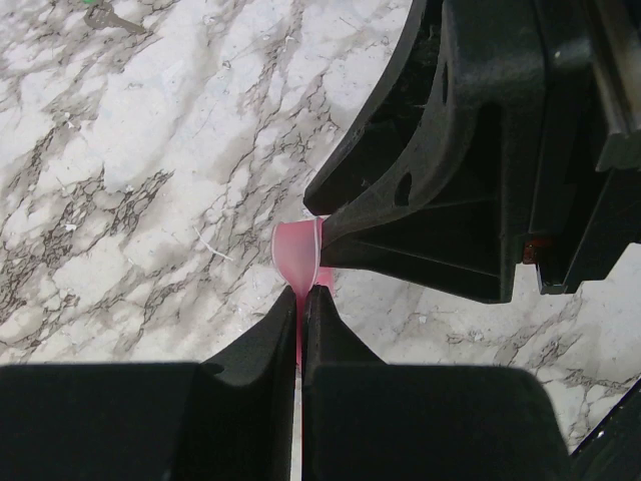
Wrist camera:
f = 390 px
please estimate depth for the spot at x=356, y=213
Answer in a sentence. The z-distance from the camera to the spot at x=356, y=213 is 0.123 meters.
Which sits in front relative to the camera, the spot at x=361, y=212 or the spot at x=604, y=252? Answer in a sentence. Between the spot at x=361, y=212 and the spot at x=604, y=252, the one more in the foreground is the spot at x=604, y=252.
How far off is the spot at x=348, y=213 from whoever took this picture? Answer in a sentence. The depth of the spot at x=348, y=213 is 0.129 meters.
Calculate the distance from the spot at x=514, y=183 to the spot at x=469, y=105. Answer in a sentence. The spot at x=514, y=183 and the spot at x=469, y=105 are 0.025 meters apart.
